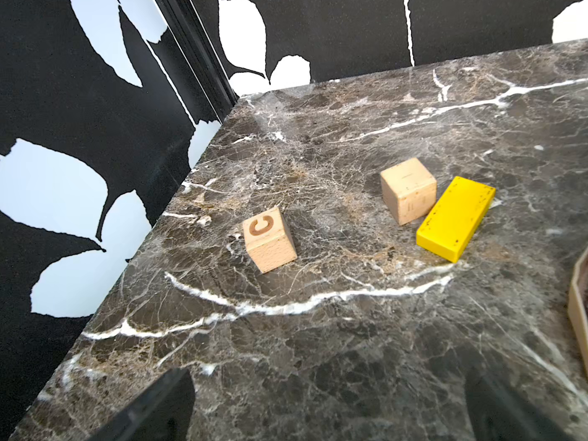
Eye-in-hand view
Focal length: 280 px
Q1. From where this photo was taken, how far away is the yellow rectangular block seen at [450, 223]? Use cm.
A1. 18.4 cm

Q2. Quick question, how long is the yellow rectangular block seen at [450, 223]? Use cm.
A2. 5.8 cm

